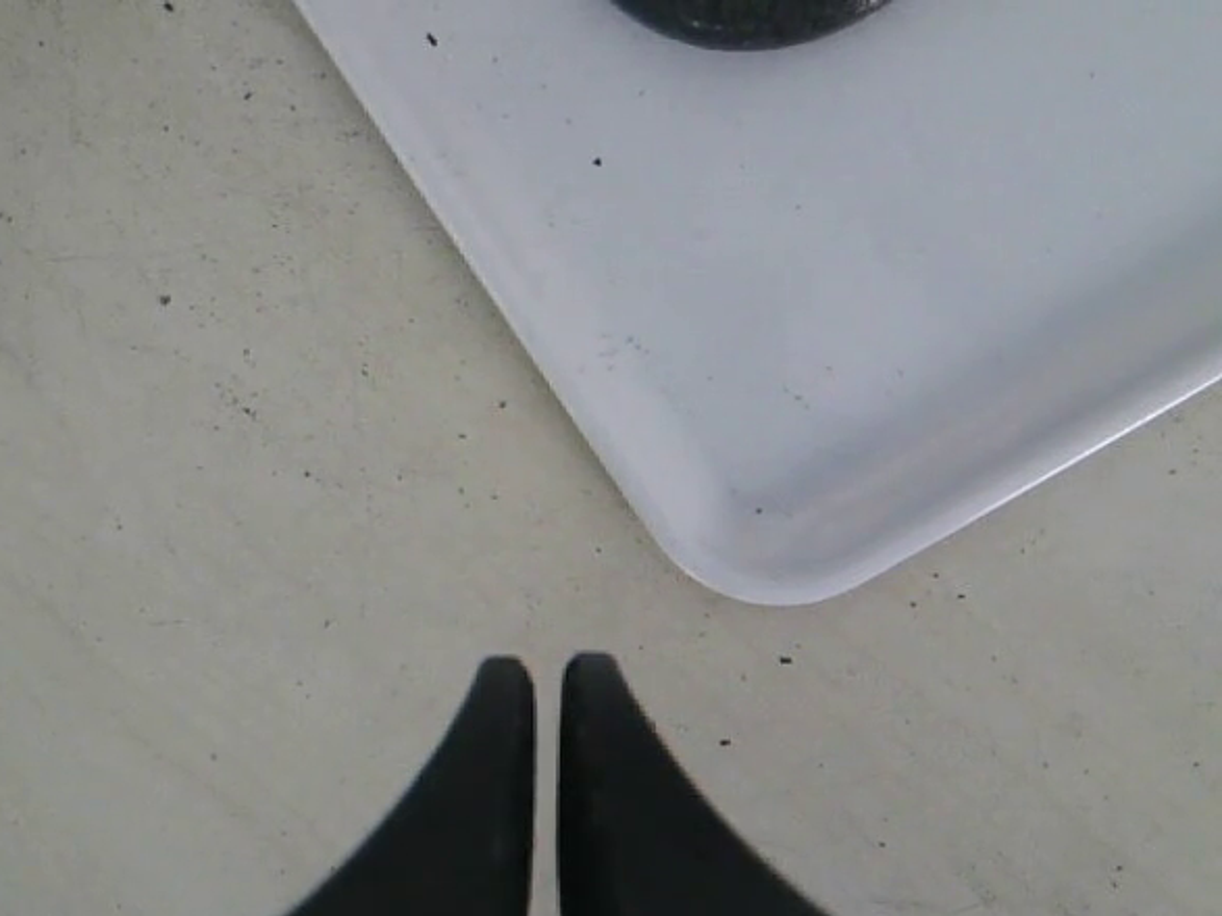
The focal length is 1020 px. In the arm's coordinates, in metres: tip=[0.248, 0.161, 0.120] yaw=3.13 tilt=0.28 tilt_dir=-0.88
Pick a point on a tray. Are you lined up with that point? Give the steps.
Tray: at (839, 286)
Spot straight below the gripper: (637, 523)
Offset right in the image ≈ 0.043 m
Offset up in the image ≈ 0.055 m
Image right, in the arm's axes = (cos(yaw), sin(yaw)) = (cos(3.13), sin(3.13)) = (-1.000, 0.012)
Image up, in the arm's axes = (-sin(yaw), cos(yaw)) = (-0.012, -1.000)
Move = offset right × image right + offset up × image up = 0.043 × (-1.000, 0.012) + 0.055 × (-0.012, -1.000) = (-0.044, -0.054) m
New position = tip + move = (0.248, 0.161) + (-0.044, -0.054) = (0.204, 0.107) m
Distance to move = √((-0.044)² + (-0.054)²) = 0.070 m
Lined up (within 0.02 m)? 0.070 ≥ 0.02, so no
